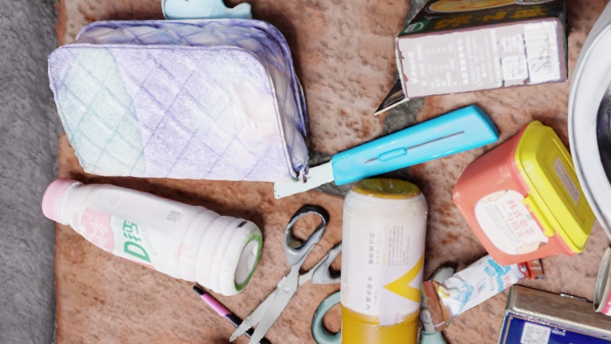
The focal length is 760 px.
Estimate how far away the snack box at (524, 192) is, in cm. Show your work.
Edges: (503, 142), (578, 253)
True size ≈ 10.1 cm
Size in pixels = √((578 − 503)² + (253 − 142)²) = 134 px
Depth = focal length × true size ÷ size in pixels = 760 × 10.1 ÷ 134 = 57.3 cm
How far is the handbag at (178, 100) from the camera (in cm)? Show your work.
Edges: (54, 100), (305, 100)
True size ≈ 20.2 cm
Size in pixels = 305 − 54 = 251 px
Depth = focal length × true size ÷ size in pixels = 760 × 20.2 ÷ 251 = 61.2 cm
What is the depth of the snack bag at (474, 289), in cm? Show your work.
Edges: (422, 322), (539, 260)
True size ≈ 10.8 cm
Size in pixels = √((539 − 422)² + (322 − 260)²) = 132 px
Depth = focal length × true size ÷ size in pixels = 760 × 10.8 ÷ 132 = 62.2 cm
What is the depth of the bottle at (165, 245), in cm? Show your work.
Edges: (43, 193), (257, 265)
True size ≈ 20.2 cm
Size in pixels = √((257 − 43)² + (265 − 193)²) = 226 px
Depth = focal length × true size ÷ size in pixels = 760 × 20.2 ÷ 226 = 67.9 cm
